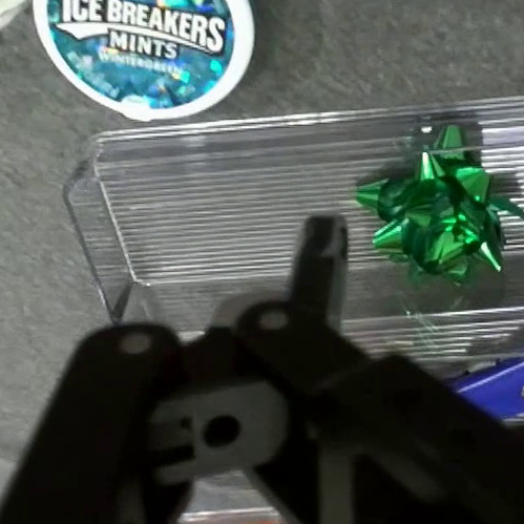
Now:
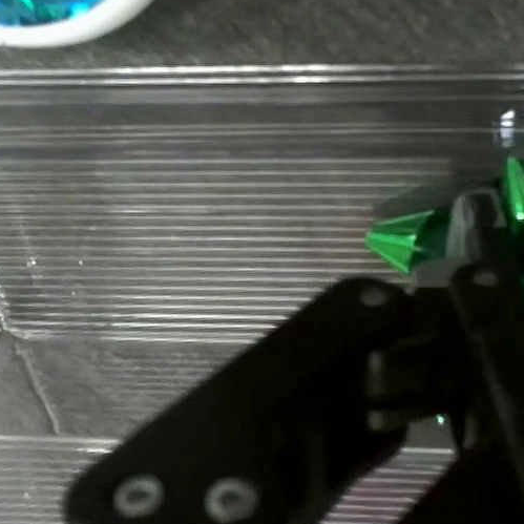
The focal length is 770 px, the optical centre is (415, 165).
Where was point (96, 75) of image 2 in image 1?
[190, 128]
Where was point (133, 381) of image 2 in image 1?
[208, 308]
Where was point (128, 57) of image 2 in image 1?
[210, 117]
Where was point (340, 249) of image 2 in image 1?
[331, 214]
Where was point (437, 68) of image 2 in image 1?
[377, 110]
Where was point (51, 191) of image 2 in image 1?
[163, 194]
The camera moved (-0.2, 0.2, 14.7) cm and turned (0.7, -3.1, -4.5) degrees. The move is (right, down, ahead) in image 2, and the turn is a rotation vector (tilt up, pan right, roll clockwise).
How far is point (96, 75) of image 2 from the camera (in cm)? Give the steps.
Match in image 1: (190, 128)
Lens distortion: small
With the camera's turn undone = (190, 128) rotated by (-0.7, 3.1, 4.5) degrees = (238, 122)
Shift in x = 238 - 96 = 142 px
Pixels from centre = 238 - 415 = -177 px
Depth = (focal length * move right - pixels from centre * move ahead) / shift = (770 * (-0.2) - (-177) * 14.7) / 142 = (-154 - (-2601.9)) / 142 = 2447.9 / 142 = 17.2 cm
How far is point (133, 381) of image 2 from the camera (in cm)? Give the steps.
Match in image 1: (208, 308)
Lens distortion: small
With the camera's turn undone = (208, 308) rotated by (-0.7, 3.1, 4.5) degrees = (241, 301)
Shift in x = 241 - 133 = 108 px
Pixels from centre = 241 - 415 = -174 px
Depth = (focal length * move right - pixels from centre * move ahead) / shift = (770 * (-0.2) - (-174) * 14.7) / 108 = (-154 - (-2557.8)) / 108 = 2403.8 / 108 = 22.3 cm
